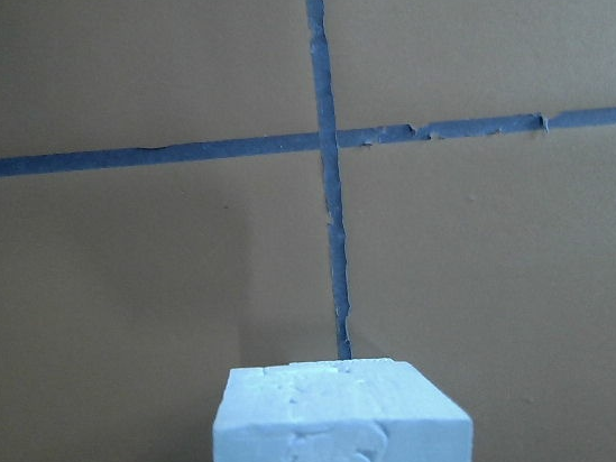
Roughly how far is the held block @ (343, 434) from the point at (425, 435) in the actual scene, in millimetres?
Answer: approximately 27 millimeters
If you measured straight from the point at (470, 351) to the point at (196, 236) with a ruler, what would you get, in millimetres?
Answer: approximately 173 millimeters
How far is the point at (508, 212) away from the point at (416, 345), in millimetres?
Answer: approximately 95 millimeters
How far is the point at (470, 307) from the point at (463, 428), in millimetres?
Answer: approximately 147 millimeters
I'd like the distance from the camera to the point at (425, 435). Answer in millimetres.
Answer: approximately 166 millimeters
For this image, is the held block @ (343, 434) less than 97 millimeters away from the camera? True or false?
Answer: false
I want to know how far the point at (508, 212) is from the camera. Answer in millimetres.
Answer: approximately 307 millimeters
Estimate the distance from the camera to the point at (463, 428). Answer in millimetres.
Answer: approximately 169 millimeters
